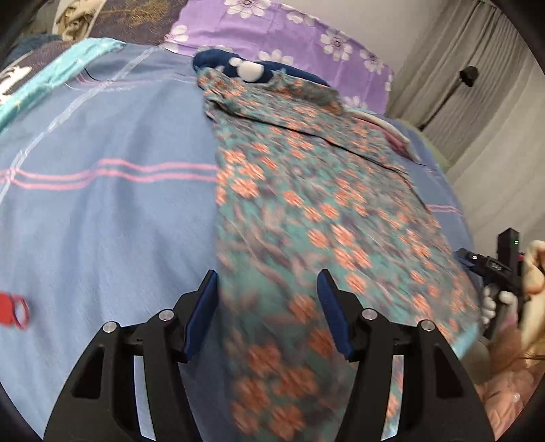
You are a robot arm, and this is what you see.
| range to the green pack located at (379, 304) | Green pack not visible. |
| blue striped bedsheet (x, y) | (102, 221) |
